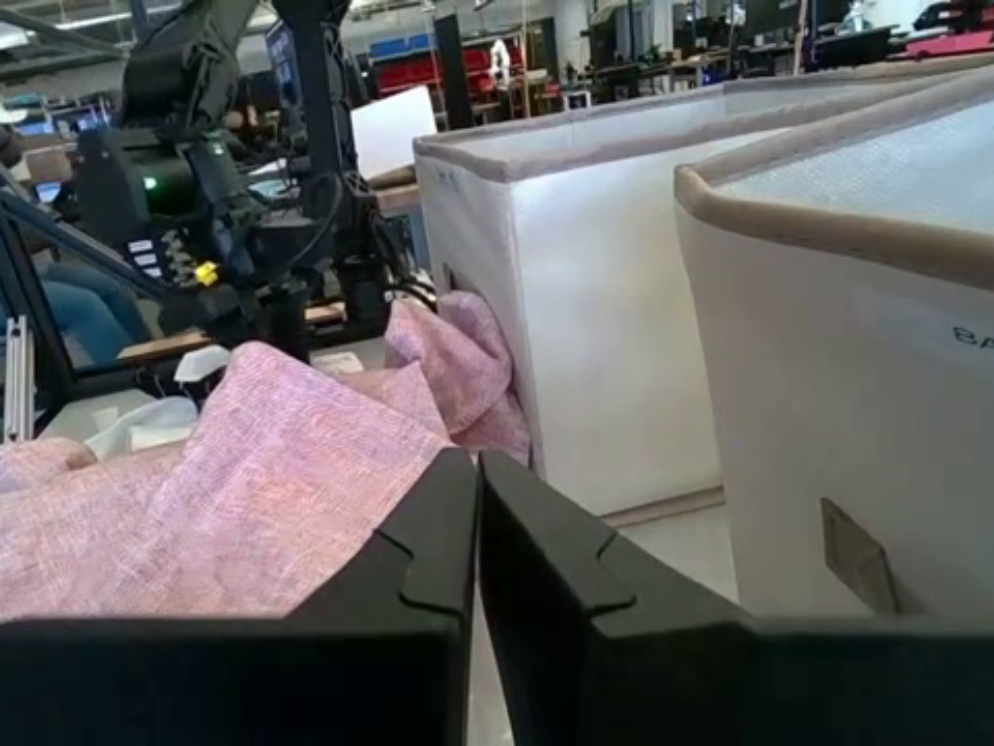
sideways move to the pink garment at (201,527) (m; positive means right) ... -0.100
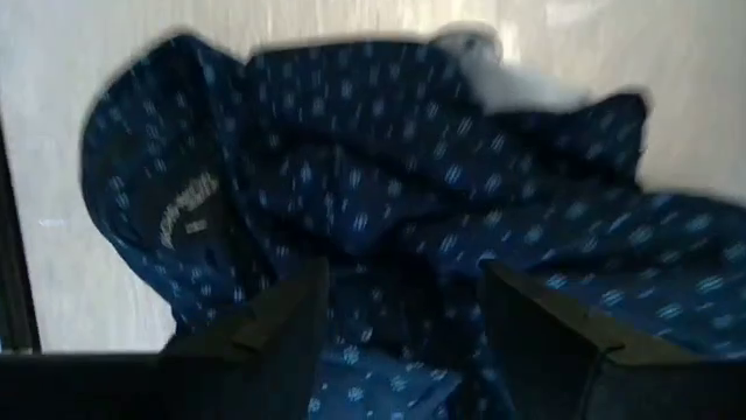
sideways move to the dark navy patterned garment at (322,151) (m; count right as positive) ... -0.037
